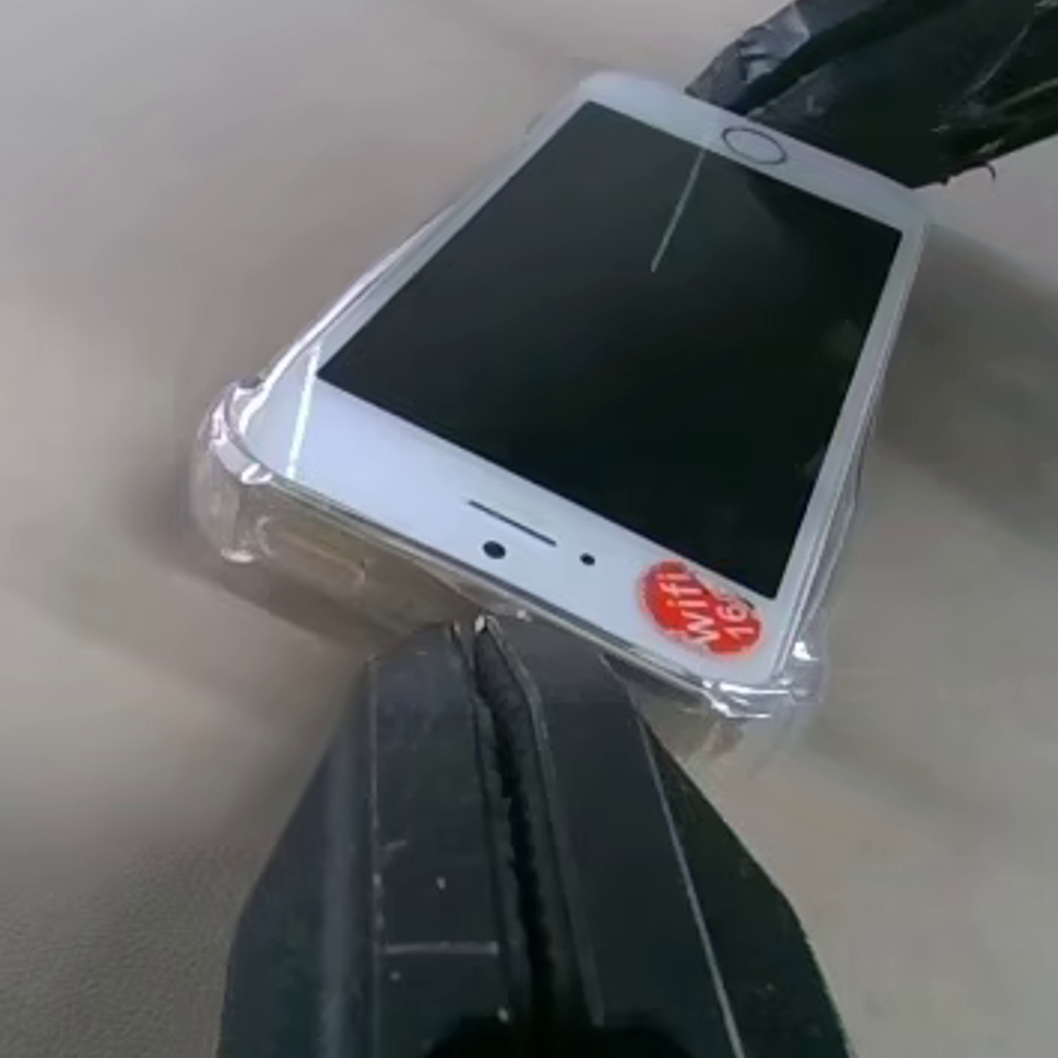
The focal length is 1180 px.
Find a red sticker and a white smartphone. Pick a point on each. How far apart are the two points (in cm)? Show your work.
Red sticker: pixel (694, 614), depth ≈ 11.0 cm
White smartphone: pixel (700, 425), depth ≈ 12.6 cm
Offset across the image ≈ 2.1 cm
Depth offset = 12.6 - 11.0 = 1.6 cm
Straight-line distance = sqrt(offset across the image^2 + depth offset^2) = sqrt(2.1^2 + 1.6^2) = 2.6 cm
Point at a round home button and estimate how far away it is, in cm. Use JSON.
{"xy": [745, 141], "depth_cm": 17.0}
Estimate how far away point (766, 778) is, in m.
0.116
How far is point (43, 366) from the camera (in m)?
0.128
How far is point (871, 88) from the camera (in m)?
0.170
